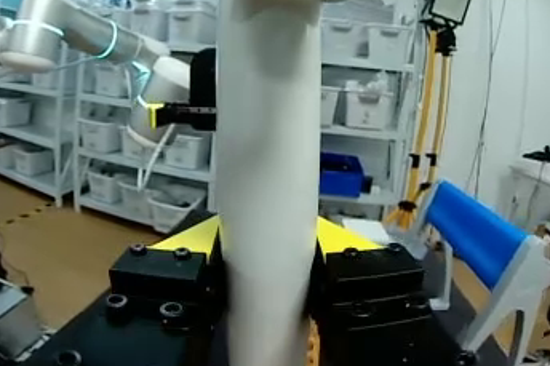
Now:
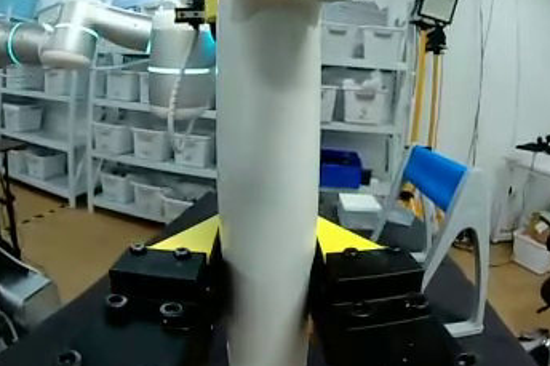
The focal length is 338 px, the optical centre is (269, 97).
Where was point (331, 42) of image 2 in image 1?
[334, 40]
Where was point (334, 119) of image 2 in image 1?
[336, 122]
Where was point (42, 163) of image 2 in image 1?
[29, 159]
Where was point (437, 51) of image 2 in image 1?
[446, 53]
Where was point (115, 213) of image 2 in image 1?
[103, 214]
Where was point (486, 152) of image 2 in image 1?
[491, 160]
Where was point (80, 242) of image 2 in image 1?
[66, 244]
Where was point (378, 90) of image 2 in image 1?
[383, 93]
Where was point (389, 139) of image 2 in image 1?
[391, 145]
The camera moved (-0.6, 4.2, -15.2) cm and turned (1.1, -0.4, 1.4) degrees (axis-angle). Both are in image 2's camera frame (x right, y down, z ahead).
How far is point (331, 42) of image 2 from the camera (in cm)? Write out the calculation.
In image 1: (334, 40)
Lens distortion: small
With the camera's turn undone = (334, 40) rotated by (-1.1, 0.4, -1.4) degrees = (335, 45)
Disparity in x = 335 - 331 = 4 px, too small to triangulate
Depth ≈ 221.2 cm
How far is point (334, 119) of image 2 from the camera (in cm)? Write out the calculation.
In image 1: (336, 122)
Lens distortion: small
With the camera's turn undone = (336, 122) rotated by (-1.1, 0.4, -1.4) degrees = (339, 127)
Disparity in y = 127 - 119 = 8 px, too small to triangulate
Depth ≈ 221.6 cm
